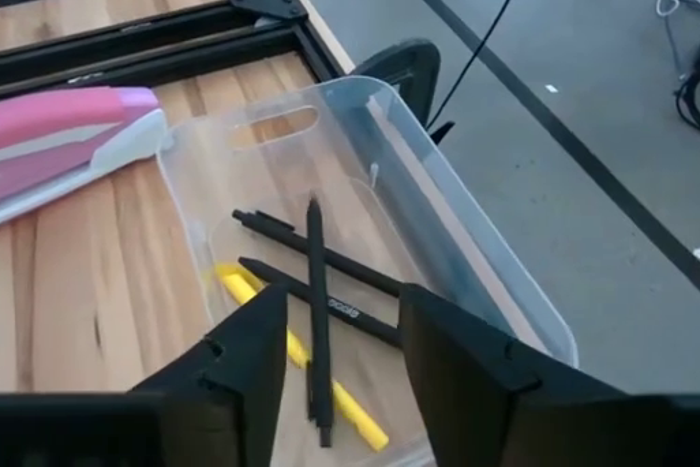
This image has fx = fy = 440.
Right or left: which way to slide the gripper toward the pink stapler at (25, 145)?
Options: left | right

left

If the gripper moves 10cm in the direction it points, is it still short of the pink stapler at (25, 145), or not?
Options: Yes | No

Yes

